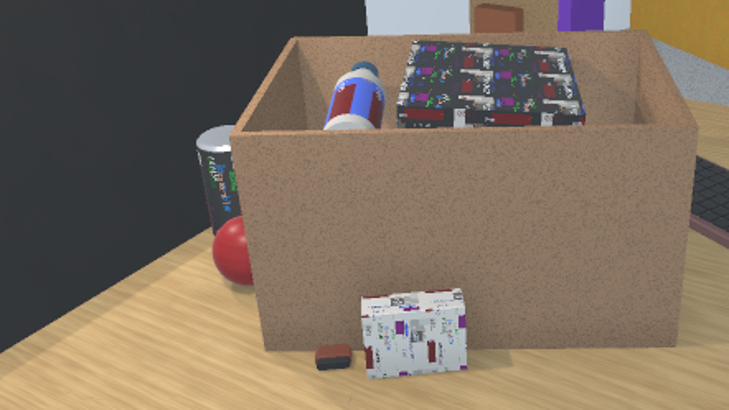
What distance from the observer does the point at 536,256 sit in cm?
75.0

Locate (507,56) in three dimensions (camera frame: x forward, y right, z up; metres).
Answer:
(0.867, 0.143, 0.149)

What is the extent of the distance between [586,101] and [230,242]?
1.335 feet

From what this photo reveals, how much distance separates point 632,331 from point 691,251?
19.1cm

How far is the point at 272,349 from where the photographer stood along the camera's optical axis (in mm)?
832

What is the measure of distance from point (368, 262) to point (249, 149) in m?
0.14

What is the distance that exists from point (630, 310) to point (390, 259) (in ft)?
0.72

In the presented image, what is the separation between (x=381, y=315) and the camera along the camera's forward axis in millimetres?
751

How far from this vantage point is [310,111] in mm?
987

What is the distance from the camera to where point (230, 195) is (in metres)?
0.98

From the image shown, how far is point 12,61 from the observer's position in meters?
1.09

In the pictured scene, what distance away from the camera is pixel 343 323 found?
80.9cm

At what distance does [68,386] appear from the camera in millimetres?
818

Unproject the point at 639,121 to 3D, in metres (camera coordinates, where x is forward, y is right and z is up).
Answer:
(0.911, 0.293, 0.090)

